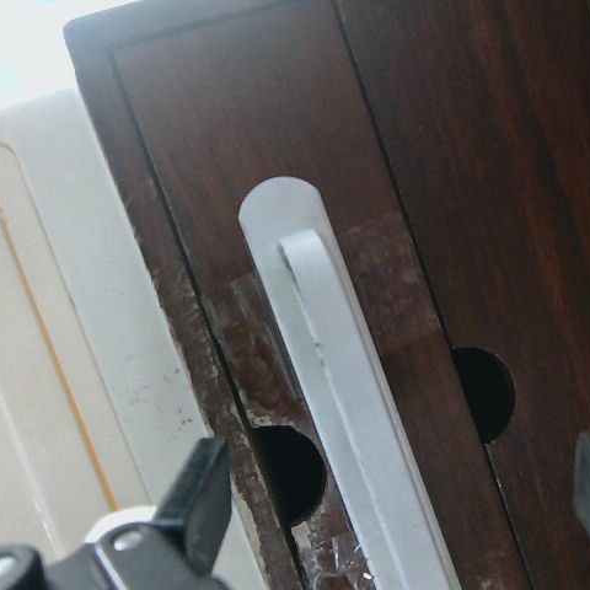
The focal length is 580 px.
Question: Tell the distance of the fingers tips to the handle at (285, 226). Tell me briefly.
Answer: About 81 millimetres straight-line.

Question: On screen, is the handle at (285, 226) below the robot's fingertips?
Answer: No.

